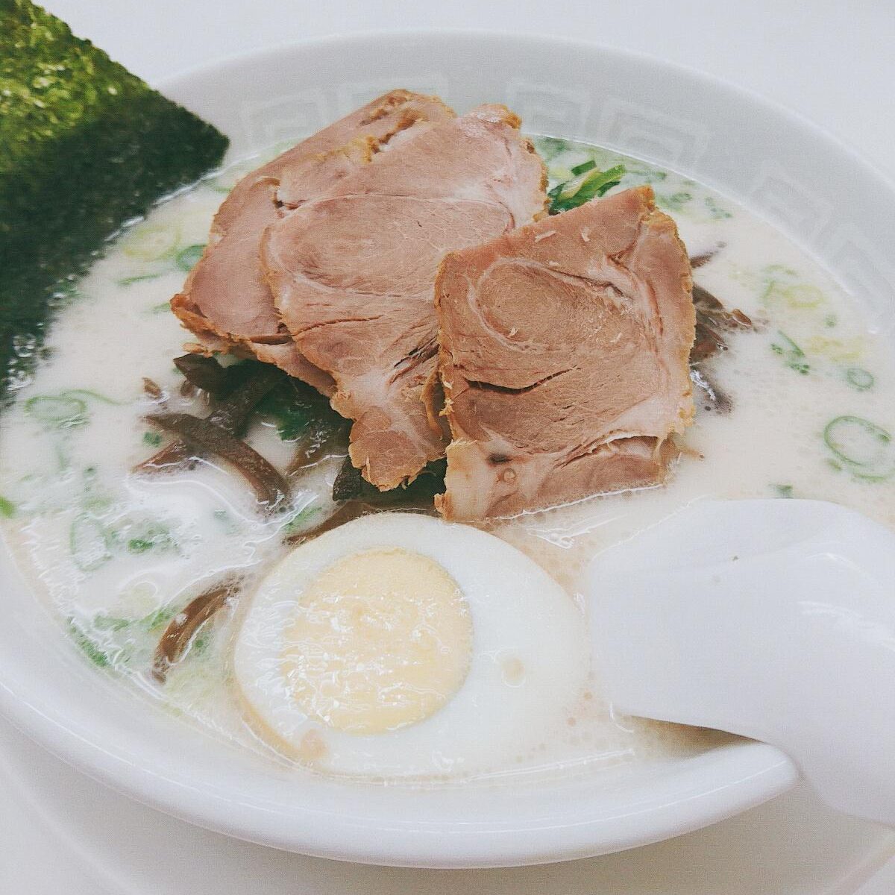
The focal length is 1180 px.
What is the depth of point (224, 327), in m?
0.210
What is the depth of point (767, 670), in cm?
16.4
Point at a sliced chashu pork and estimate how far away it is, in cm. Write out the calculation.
Location: (394, 269)
Edges: (350, 457), (477, 108)
Apparent size = sqrt((477 - 350)^2 + (457 - 108)^2) = 371 px
Actual size: about 6.7 cm
Depth = focal length * actual size / apparent size = 1180 * 6.7 / 371 = 21.3 cm
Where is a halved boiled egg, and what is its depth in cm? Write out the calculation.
Location: (408, 649)
Edges: (233, 655), (585, 649)
Apparent size = sqrt((585 - 233)^2 + (655 - 649)^2) = 352 px
Actual size: about 5.4 cm
Depth = focal length * actual size / apparent size = 1180 * 5.4 / 352 = 18.1 cm
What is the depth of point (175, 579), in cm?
19.9
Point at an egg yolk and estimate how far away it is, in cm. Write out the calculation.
Location: (379, 643)
Edges: (298, 703), (456, 582)
Apparent size = sqrt((456 - 298)^2 + (703 - 582)^2) = 199 px
Actual size: about 3.1 cm
Depth = focal length * actual size / apparent size = 1180 * 3.1 / 199 = 18.4 cm
